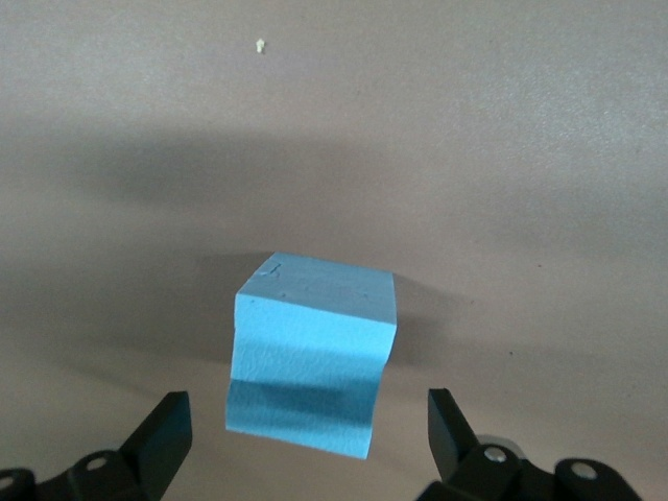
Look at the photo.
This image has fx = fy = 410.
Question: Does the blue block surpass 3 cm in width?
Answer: Yes.

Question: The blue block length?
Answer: 7.9 cm.

